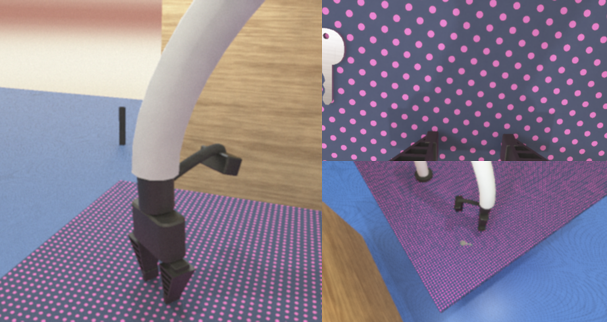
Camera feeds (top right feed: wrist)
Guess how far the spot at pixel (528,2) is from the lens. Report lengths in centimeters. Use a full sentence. The spot at pixel (528,2) appears at a camera distance of 13.5 cm.
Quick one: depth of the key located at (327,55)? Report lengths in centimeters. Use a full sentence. The z-distance from the camera to the key located at (327,55) is 13.5 cm.
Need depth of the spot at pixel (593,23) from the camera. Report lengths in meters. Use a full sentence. Looking through the camera, the spot at pixel (593,23) is about 0.140 m away.
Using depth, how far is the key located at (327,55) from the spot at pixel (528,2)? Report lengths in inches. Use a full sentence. The distance separating the key located at (327,55) and the spot at pixel (528,2) is roughly 5.1 in.
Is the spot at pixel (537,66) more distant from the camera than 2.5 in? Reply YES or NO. YES
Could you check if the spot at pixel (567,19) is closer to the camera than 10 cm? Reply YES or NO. NO
